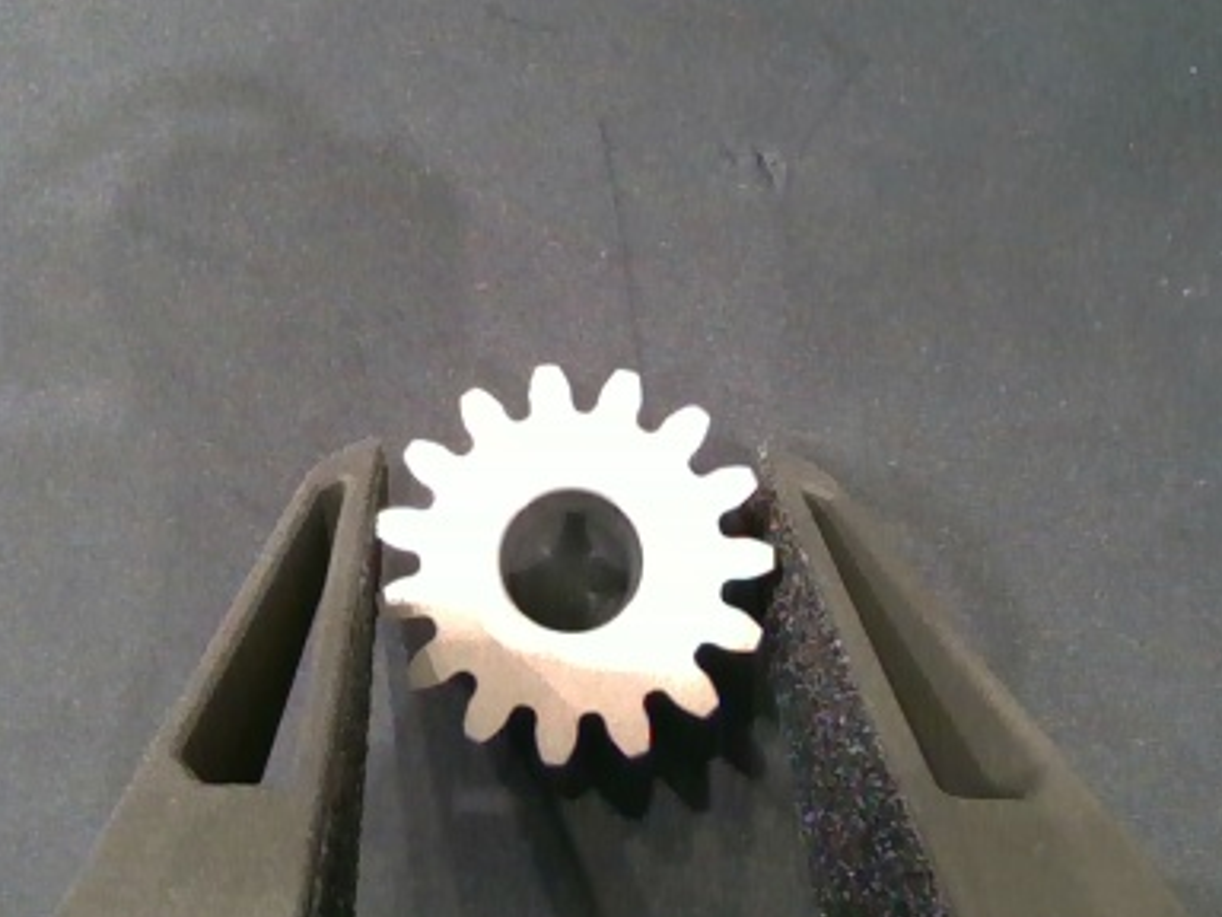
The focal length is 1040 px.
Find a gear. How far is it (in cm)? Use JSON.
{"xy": [580, 558], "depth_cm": 13.4}
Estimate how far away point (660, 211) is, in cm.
14.0
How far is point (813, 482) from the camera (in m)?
0.12
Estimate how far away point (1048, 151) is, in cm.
13.7
